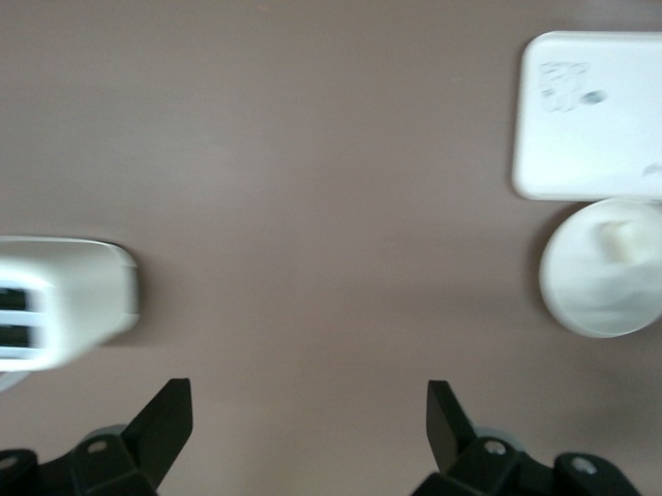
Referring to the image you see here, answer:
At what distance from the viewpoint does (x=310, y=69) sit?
0.545 m

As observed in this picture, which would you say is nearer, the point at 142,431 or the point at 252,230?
the point at 142,431

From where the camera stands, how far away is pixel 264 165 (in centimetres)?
56.3

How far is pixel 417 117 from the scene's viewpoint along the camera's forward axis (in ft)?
1.820

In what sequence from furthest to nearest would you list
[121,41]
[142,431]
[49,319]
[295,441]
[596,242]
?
[295,441], [596,242], [121,41], [49,319], [142,431]

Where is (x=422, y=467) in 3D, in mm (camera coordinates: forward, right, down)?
(630, 140, 341)

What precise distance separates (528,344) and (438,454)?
54.0cm

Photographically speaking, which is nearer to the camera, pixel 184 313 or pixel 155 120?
pixel 155 120

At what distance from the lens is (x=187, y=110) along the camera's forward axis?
1.810ft

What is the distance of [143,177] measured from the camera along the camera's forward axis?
0.565 meters

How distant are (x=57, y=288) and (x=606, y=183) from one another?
0.716 metres

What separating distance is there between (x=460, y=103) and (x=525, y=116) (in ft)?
0.303

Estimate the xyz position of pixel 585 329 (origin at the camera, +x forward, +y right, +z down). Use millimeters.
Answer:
(581, 368, 112)

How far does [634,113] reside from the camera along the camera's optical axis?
55.2 centimetres

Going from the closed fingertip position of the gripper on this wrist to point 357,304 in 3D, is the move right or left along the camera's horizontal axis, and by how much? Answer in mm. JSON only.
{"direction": "right", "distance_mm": 44}

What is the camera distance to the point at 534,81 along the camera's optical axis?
545 millimetres

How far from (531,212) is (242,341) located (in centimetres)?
46.3

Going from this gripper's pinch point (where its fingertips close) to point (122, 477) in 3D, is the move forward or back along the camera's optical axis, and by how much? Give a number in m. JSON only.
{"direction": "back", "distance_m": 0.078}

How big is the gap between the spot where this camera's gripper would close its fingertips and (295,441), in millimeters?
517

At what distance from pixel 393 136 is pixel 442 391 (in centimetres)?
47.2

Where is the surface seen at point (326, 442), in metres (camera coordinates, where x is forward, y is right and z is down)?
(0.624, -0.012, 0.298)

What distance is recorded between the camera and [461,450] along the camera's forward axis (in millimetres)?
112

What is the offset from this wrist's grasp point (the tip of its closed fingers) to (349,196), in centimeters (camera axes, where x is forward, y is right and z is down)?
(40.5, 3.1, -14.1)

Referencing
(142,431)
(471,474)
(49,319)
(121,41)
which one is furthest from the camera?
(121,41)

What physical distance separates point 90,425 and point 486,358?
62.0 cm

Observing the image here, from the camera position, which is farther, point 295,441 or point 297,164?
point 295,441

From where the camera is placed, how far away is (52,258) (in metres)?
0.462
